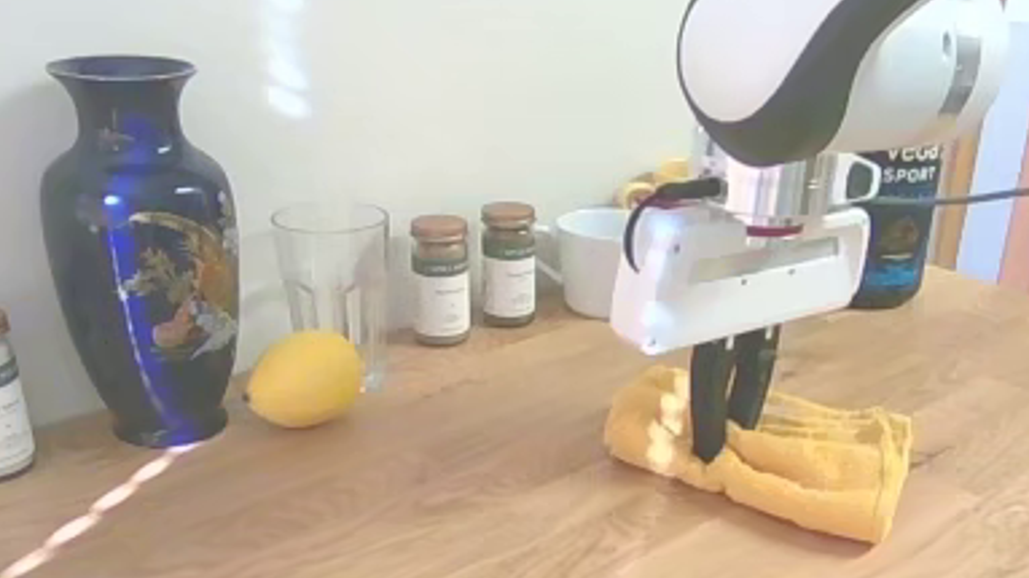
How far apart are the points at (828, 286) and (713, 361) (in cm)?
10.1
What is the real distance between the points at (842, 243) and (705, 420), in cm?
14.9
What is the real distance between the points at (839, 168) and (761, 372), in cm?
14.4
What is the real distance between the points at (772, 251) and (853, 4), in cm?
23.6
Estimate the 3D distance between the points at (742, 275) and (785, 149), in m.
0.165
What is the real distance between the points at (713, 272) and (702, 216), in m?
0.034
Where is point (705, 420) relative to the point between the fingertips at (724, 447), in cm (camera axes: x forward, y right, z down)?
-1.9, -1.5, -1.9
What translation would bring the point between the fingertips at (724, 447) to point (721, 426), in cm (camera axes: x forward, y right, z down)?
-2.8, -0.5, -1.6
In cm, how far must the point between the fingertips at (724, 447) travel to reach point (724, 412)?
4.0
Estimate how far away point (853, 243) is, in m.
0.702
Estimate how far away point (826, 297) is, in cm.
70.6
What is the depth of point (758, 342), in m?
0.687
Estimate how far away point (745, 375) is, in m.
0.699
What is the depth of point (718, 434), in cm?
69.5
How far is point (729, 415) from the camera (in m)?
0.693
